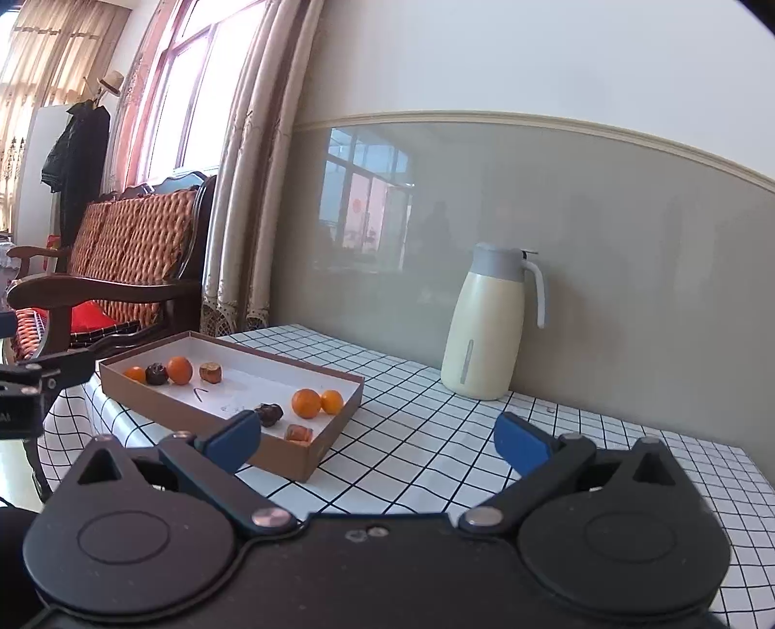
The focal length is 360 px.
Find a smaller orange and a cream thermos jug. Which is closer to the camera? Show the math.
Smaller orange: at (305, 402), depth ~ 45.7 cm
Cream thermos jug: at (485, 330), depth ~ 59.3 cm
Comparison: 45.7 < 59.3
Closer to the camera: smaller orange
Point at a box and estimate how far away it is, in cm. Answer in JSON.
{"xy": [256, 376], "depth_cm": 56.1}
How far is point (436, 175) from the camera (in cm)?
73.2
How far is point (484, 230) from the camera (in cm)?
69.6
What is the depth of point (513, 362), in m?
0.620
